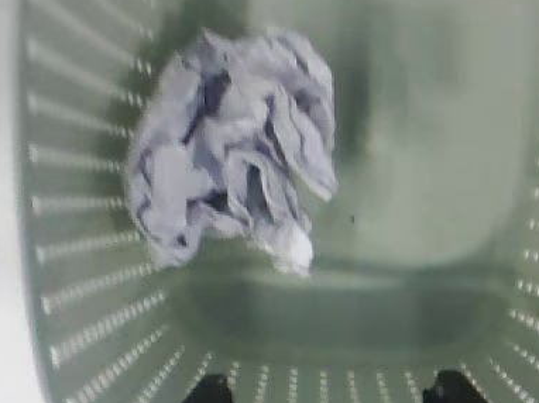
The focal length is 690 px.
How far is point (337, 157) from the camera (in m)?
0.249
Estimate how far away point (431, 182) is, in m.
0.251
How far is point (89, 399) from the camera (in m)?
0.175
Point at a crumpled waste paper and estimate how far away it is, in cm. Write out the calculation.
Location: (234, 147)
Edge pixels: (131, 143), (331, 153)
Size in the image = sqrt((331 - 131)^2 + (153 - 143)^2) = 200 px
True size: about 6.1 cm
Depth = focal length * true size / size in the image = 690 * 6.1 / 200 = 21.0 cm
